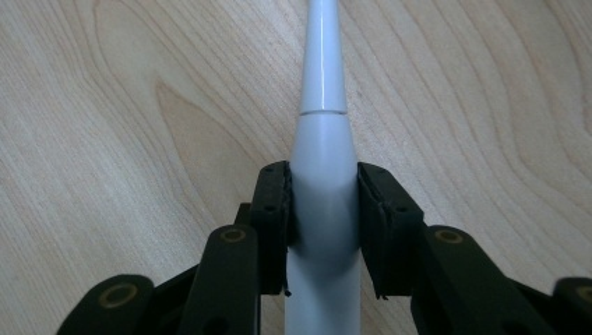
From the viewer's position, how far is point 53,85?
0.120 meters

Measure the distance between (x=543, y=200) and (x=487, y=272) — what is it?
0.075m

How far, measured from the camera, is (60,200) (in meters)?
0.120

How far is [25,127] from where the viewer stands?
120 mm

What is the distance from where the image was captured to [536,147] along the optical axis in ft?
0.357

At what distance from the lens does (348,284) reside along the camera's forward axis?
0.088m

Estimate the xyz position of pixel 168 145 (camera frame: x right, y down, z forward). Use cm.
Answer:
(-4.9, -0.8, 11.7)

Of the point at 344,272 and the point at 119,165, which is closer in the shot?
the point at 344,272

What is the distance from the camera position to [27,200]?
0.120 metres

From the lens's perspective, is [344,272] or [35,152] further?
[35,152]

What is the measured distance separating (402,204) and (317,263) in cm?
3.0

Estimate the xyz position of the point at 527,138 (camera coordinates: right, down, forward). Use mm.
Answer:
(84, -10, 109)

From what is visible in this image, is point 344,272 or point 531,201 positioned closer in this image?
point 344,272

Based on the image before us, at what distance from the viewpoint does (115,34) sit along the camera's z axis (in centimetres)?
11.8

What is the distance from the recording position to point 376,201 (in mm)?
77

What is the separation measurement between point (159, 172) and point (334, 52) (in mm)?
78

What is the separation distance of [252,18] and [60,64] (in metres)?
0.078
